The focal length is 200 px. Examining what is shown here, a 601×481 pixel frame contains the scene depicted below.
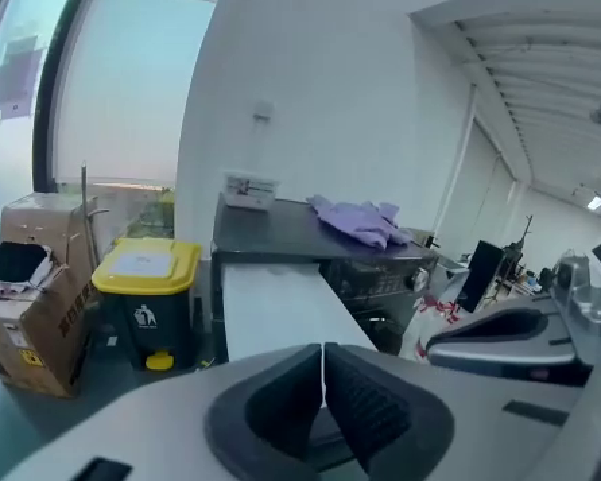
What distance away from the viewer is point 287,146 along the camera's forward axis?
1.050 meters

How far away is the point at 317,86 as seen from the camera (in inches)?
37.98

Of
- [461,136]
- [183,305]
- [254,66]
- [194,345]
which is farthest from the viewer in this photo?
[461,136]

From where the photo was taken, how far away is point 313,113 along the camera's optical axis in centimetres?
102.5

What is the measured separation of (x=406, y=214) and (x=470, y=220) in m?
2.056

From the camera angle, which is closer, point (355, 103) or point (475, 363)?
point (475, 363)

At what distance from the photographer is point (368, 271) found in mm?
398

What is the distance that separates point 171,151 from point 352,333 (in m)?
1.294

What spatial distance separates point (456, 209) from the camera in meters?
2.276

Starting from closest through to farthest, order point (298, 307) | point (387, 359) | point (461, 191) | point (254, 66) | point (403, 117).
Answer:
point (387, 359) < point (298, 307) < point (254, 66) < point (403, 117) < point (461, 191)

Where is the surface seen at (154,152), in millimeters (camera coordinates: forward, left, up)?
(995, 845, 502)

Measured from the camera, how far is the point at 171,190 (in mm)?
1155

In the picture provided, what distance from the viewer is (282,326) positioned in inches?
9.45

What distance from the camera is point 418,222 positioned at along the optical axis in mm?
1795

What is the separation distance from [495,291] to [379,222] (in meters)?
4.279

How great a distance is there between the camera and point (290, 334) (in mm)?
231

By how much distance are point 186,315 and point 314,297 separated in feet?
2.274

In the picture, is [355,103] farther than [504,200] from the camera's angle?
No

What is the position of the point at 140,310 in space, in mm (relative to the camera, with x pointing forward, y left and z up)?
(638, 601, -256)

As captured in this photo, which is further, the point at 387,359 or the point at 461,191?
the point at 461,191

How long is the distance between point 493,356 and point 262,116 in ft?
3.778

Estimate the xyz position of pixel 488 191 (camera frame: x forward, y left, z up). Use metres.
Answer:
(2.626, -3.216, 0.870)

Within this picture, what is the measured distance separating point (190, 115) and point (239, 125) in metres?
0.234
